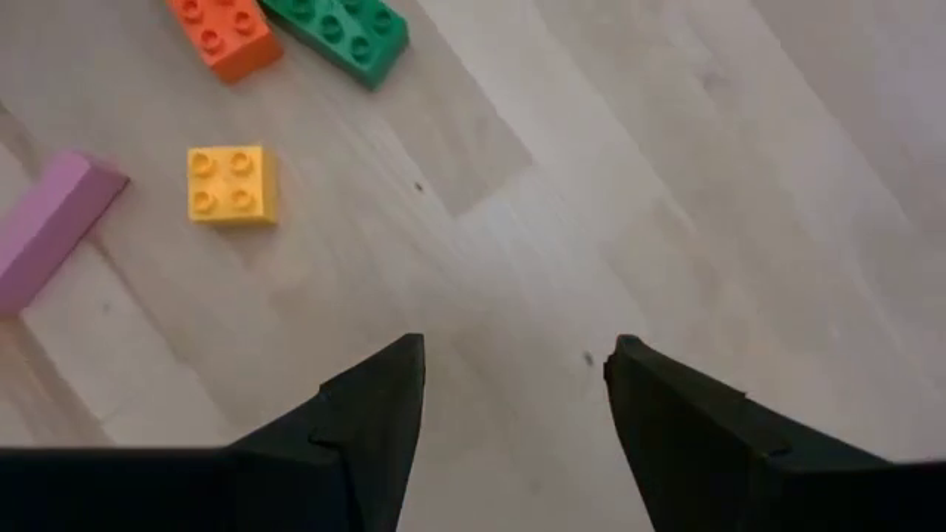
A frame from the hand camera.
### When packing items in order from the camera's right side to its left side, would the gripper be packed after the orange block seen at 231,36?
no

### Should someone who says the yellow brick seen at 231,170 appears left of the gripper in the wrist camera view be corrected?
no

